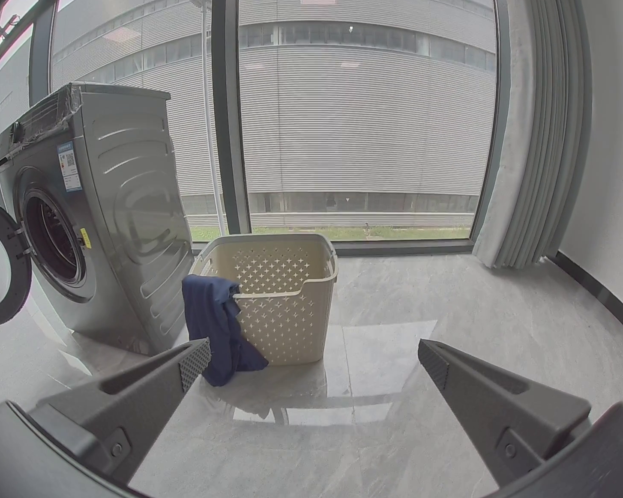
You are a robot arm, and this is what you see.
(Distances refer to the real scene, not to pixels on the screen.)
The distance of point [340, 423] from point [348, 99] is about 49 inches.
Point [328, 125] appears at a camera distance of 39 inches.
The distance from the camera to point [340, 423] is 20 inches.
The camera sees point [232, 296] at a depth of 19 inches.
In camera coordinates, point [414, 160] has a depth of 42 inches.
